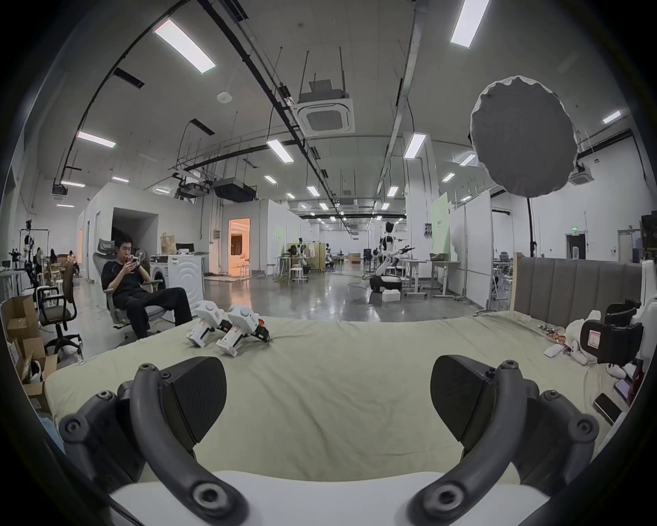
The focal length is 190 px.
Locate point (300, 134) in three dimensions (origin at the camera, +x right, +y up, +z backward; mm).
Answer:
(-710, 3271, -4162)

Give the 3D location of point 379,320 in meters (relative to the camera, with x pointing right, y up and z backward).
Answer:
(0.668, -0.748, -2.441)

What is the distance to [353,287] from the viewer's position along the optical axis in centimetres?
472.0

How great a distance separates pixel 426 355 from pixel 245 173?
7.668m

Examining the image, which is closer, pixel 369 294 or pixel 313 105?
pixel 313 105

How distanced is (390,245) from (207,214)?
6486mm

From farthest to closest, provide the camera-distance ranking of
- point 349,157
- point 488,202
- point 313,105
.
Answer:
point 349,157 → point 313,105 → point 488,202

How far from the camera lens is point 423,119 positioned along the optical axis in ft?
13.393

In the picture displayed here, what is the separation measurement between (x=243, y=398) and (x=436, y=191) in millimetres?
6568

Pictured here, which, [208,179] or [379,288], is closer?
[379,288]

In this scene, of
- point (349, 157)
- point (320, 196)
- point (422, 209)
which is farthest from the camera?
point (320, 196)

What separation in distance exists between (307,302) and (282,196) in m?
5.509

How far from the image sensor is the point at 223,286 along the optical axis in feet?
15.894

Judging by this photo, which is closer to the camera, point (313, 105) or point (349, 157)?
point (313, 105)

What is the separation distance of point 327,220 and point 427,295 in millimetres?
4887

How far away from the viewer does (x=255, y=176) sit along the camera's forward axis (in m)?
6.680

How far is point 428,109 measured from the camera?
361.1cm

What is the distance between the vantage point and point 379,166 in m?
6.560

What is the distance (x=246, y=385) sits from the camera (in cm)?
43.7

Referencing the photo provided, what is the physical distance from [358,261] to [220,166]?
6359 mm

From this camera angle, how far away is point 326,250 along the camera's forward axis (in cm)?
709.8

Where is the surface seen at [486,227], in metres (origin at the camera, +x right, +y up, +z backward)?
(2.278, 0.530, -2.178)

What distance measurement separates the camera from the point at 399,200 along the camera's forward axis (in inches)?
272.19
